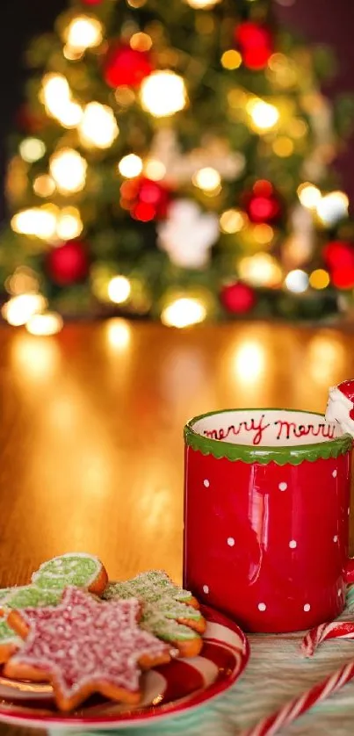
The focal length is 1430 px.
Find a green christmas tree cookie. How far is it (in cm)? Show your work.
Pixel: (163, 609)
Endpoints: (128, 580), (201, 640)
Size in pixels = sqrt((201 - 128)^2 + (640 - 580)^2) = 94 px
Physical size ≈ 4.8 cm
Depth = focal length * physical size / size in pixels = 1430 * 4.8 / 94 = 73.0 cm
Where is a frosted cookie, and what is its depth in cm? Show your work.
Pixel: (84, 648)
Endpoints: (23, 643), (169, 655)
Size in pixels = sqrt((169 - 23)^2 + (655 - 643)^2) = 146 px
Physical size ≈ 7.0 cm
Depth = focal length * physical size / size in pixels = 1430 * 7.0 / 146 = 68.6 cm
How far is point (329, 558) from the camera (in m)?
0.762
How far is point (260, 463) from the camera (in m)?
0.752
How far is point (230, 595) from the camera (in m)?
0.760
